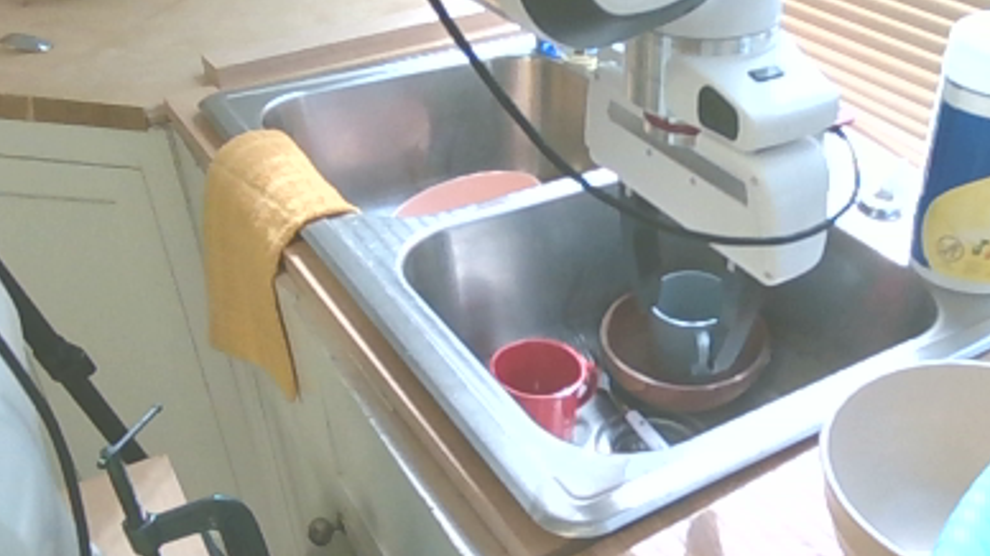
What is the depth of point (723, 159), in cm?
55.9
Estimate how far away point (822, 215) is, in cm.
54.4
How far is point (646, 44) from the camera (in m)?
0.536
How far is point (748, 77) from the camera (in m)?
0.522
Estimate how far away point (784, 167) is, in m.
0.521
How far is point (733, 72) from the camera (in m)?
0.523
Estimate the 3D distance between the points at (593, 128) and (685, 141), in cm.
10.1
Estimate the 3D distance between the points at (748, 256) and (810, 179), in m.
0.058
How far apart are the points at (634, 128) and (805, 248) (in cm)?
14.4
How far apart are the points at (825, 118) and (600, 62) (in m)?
0.171
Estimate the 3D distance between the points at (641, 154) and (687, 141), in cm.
4.9
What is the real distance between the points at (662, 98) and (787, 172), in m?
0.081
